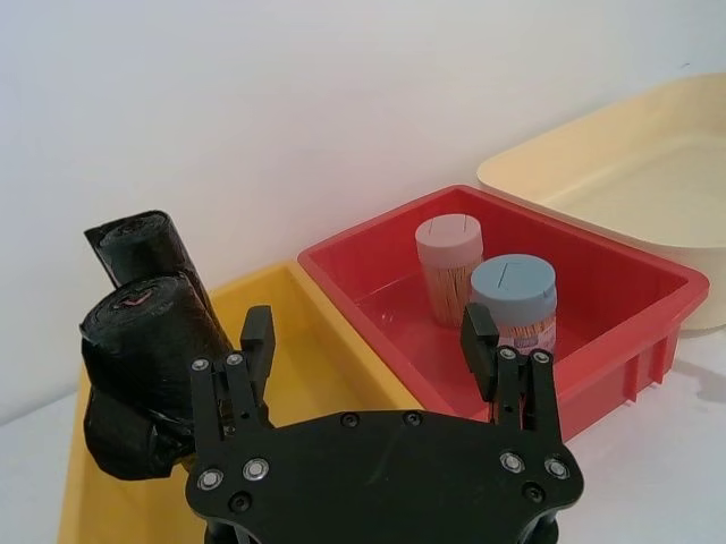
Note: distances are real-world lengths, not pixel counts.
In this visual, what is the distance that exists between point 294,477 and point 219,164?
1.143 feet

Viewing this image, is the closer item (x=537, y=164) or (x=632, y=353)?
(x=632, y=353)

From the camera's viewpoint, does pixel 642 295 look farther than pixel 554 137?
No

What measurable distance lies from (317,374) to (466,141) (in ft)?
1.097

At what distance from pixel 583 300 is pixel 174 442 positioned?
316 mm

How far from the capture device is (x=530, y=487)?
0.103 metres

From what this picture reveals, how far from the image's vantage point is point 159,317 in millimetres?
180

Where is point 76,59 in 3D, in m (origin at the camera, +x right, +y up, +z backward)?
(-0.209, 0.157, -0.324)

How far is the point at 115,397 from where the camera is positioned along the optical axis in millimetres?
186

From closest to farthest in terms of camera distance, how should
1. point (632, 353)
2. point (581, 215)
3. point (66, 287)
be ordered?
point (632, 353)
point (66, 287)
point (581, 215)

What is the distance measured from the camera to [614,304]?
33.5 centimetres

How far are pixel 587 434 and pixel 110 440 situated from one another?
0.886ft

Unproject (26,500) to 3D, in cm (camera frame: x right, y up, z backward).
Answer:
(-24.7, -16.7, -32.6)

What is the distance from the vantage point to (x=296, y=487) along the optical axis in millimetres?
100

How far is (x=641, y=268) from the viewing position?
306 millimetres

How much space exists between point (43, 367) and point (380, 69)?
1.389 ft

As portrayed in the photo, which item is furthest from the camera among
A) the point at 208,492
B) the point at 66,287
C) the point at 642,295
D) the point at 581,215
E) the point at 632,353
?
the point at 581,215

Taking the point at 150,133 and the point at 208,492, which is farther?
the point at 150,133

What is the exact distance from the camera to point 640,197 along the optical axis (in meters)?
0.548

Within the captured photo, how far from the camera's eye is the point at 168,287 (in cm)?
19.4

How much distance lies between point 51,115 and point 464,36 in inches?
15.95

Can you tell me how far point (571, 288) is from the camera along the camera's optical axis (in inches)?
14.58

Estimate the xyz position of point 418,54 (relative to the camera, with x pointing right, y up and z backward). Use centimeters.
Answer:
(5.9, 23.0, -46.7)
